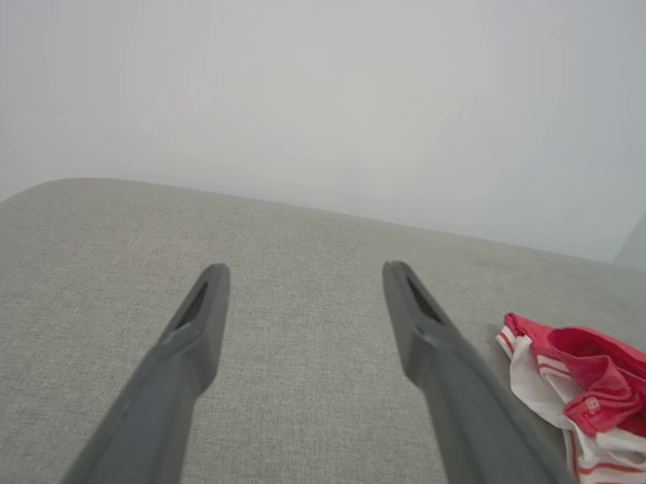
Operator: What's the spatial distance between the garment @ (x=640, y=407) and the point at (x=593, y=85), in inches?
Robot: About 21.7in.
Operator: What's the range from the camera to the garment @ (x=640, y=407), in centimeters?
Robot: Somewhere near 23.2cm.
